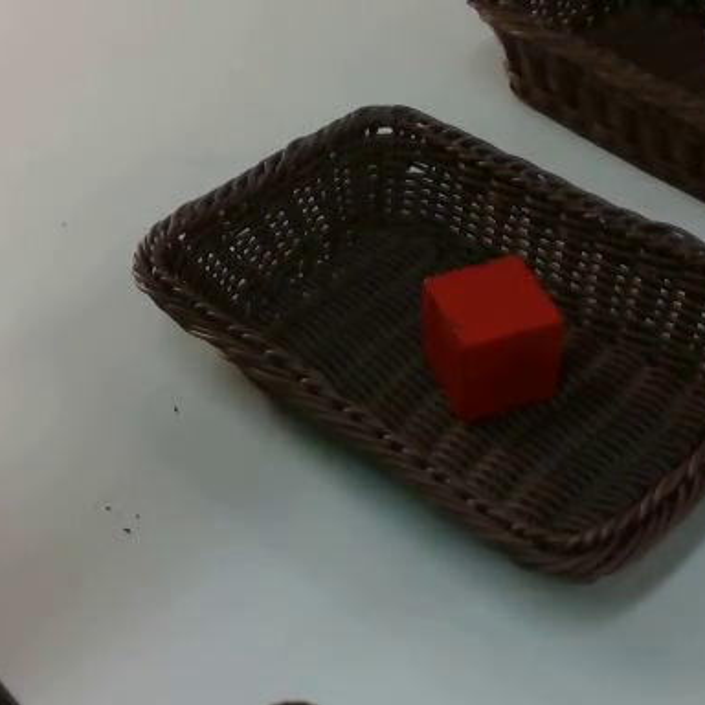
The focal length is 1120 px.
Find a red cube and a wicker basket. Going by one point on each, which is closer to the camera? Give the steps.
Red cube: at (492, 322), depth ~ 49.5 cm
Wicker basket: at (296, 267), depth ~ 60.0 cm
Comparison: 49.5 < 60.0
Closer: red cube
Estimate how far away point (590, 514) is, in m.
0.482
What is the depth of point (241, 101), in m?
0.749
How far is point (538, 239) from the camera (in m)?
0.573
